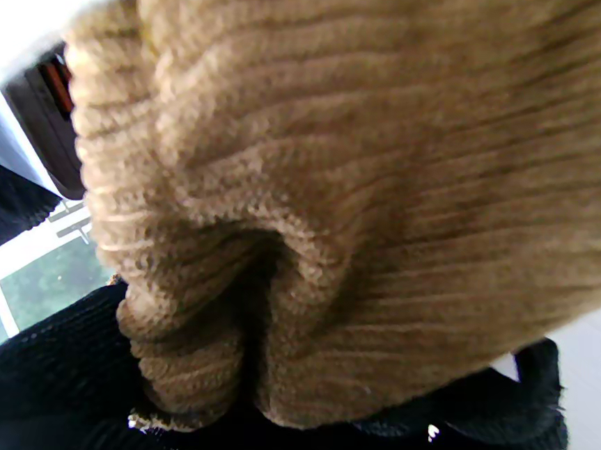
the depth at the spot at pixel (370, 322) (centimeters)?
6.1 centimeters from the camera.
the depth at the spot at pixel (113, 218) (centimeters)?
5.2 centimeters from the camera.
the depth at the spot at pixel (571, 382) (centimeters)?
32.2 centimeters from the camera.
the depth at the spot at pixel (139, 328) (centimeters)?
5.9 centimeters from the camera.
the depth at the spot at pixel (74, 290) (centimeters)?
48.4 centimeters from the camera.
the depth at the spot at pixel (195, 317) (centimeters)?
6.0 centimeters from the camera.
